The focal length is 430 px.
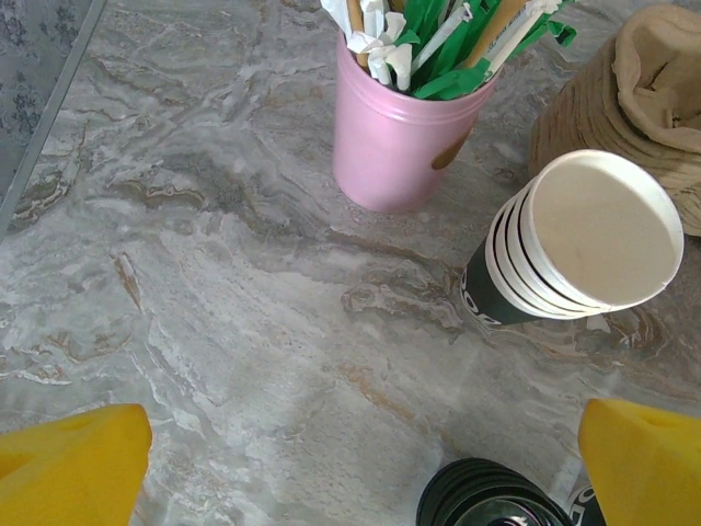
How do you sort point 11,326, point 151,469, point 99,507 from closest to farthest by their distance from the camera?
point 99,507 < point 151,469 < point 11,326

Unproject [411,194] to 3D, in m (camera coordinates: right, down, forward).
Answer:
(0.047, -0.058, 0.362)

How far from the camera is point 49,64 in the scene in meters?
0.453

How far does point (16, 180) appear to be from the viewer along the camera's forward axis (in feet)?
1.273

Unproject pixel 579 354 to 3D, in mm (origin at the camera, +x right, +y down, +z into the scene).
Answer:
(193, 78, 367)

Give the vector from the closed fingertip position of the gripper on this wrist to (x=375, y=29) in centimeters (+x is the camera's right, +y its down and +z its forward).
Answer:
(0.9, -15.5, 12.5)

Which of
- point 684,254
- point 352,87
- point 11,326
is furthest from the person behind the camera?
point 684,254

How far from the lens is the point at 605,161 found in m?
0.243

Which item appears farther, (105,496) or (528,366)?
(528,366)

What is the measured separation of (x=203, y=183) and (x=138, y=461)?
336mm

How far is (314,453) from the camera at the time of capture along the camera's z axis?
33.1cm

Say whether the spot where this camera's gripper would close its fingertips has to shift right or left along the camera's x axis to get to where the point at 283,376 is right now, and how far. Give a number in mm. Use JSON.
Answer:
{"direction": "left", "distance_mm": 60}

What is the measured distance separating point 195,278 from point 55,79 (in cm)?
30.1

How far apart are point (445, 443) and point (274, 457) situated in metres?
0.134

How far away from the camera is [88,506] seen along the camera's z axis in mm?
75

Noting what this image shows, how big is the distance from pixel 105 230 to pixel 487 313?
1.086 ft

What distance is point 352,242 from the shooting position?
0.384 meters

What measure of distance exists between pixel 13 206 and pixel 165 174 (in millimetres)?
133

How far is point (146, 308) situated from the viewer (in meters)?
0.355

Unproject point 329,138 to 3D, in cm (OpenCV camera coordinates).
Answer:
(-2.6, -12.0, 41.4)

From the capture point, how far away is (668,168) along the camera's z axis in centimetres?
27.9

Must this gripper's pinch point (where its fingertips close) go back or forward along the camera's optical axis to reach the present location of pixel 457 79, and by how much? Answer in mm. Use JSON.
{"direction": "forward", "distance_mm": 126}

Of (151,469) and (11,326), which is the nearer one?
(151,469)

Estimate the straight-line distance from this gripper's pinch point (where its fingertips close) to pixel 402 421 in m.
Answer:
0.268

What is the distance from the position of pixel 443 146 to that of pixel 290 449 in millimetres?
253

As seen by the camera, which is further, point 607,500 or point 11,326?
point 11,326

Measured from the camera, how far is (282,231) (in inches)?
15.07
